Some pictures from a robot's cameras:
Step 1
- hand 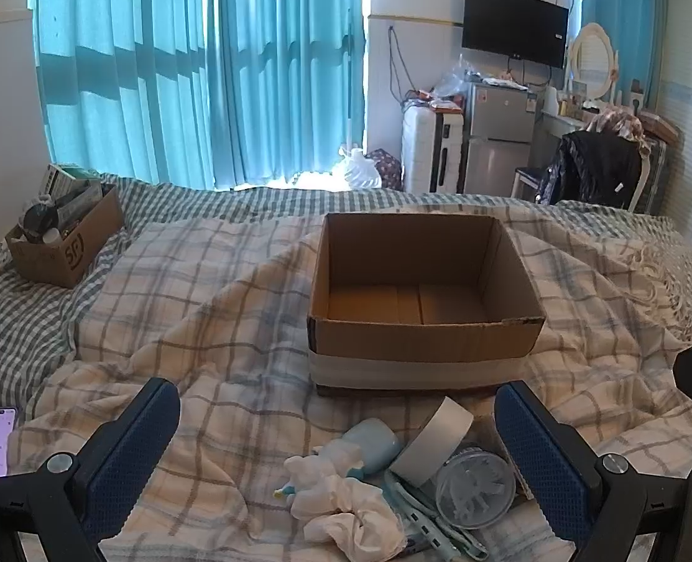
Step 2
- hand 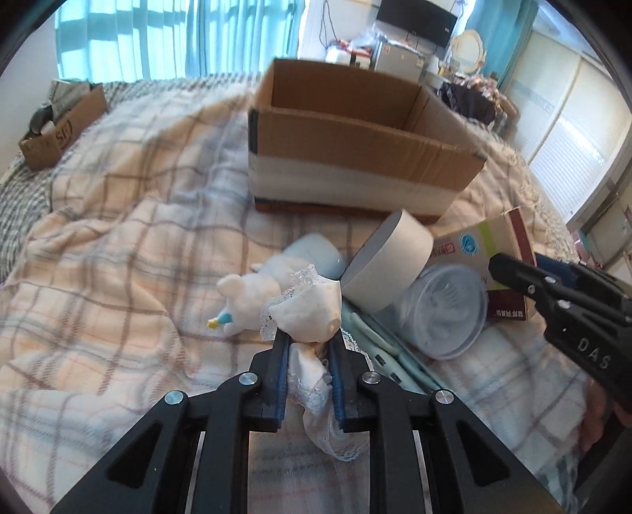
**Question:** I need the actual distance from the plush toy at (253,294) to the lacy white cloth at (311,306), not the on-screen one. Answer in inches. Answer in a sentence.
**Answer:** Measured in 3D, the distance from the plush toy at (253,294) to the lacy white cloth at (311,306) is 2.3 inches.

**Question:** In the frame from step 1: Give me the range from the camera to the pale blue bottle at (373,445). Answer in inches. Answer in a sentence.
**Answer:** From the lens, the pale blue bottle at (373,445) is about 12.0 inches away.

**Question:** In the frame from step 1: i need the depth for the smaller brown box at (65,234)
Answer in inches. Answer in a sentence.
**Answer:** The estimated depth of the smaller brown box at (65,234) from the camera is 19.7 inches.

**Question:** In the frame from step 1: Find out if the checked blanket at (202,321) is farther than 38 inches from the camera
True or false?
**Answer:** False

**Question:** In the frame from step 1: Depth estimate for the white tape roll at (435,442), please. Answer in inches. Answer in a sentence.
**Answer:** Along the camera's viewing axis, the white tape roll at (435,442) is 10.0 inches out.

